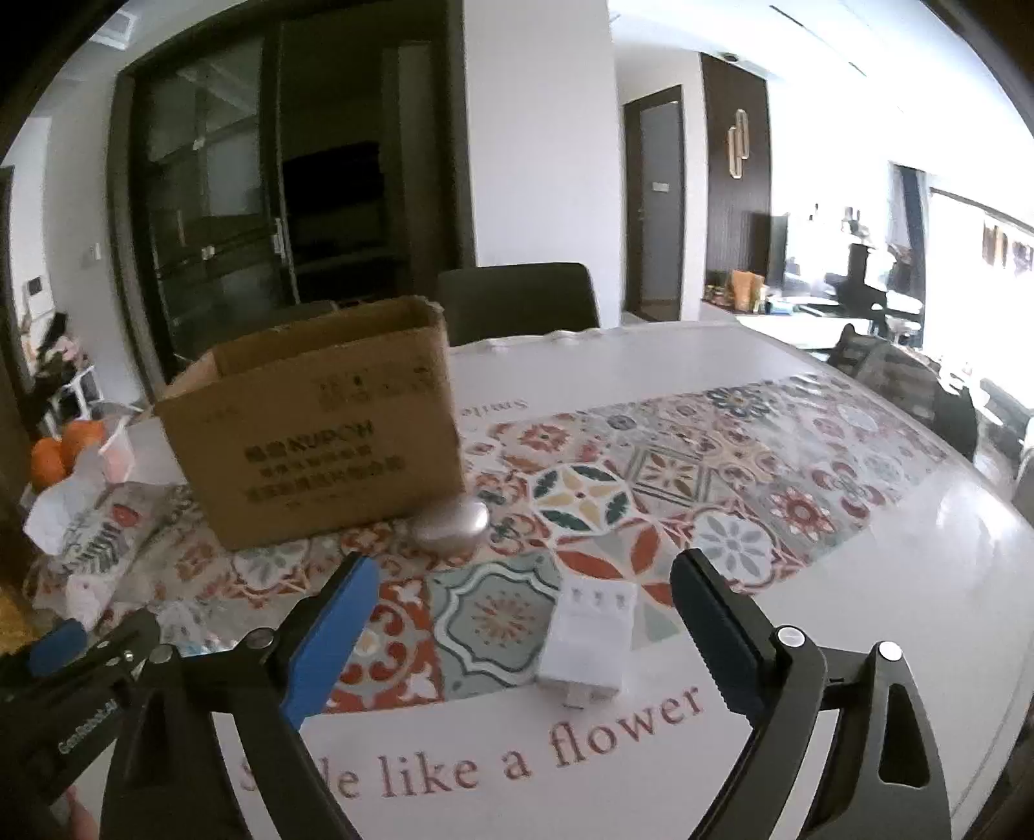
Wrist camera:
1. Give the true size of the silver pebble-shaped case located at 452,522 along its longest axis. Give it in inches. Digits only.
2.4
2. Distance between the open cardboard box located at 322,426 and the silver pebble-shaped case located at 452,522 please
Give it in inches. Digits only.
4.6
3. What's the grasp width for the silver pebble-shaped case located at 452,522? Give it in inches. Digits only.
1.5
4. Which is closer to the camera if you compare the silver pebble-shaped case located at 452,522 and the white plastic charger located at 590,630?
white plastic charger
